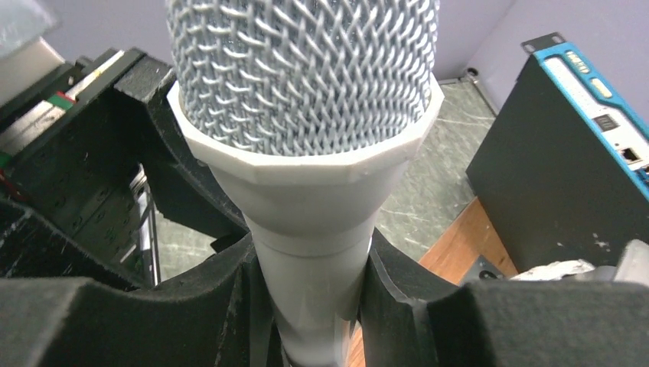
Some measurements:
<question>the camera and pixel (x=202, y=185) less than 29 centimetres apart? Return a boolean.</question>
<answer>true</answer>
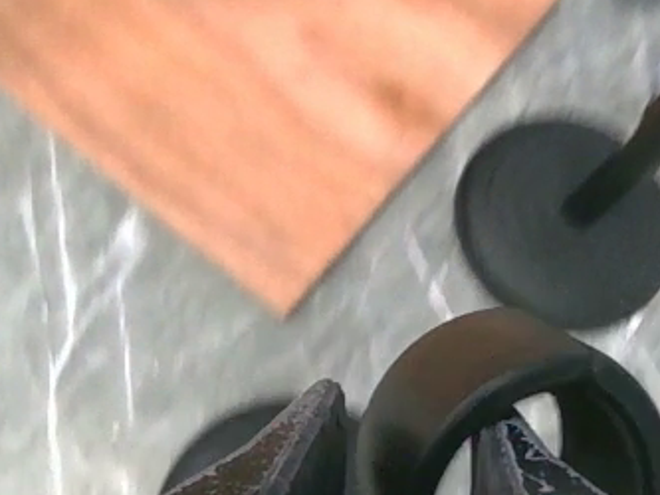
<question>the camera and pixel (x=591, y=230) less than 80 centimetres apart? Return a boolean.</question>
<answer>true</answer>
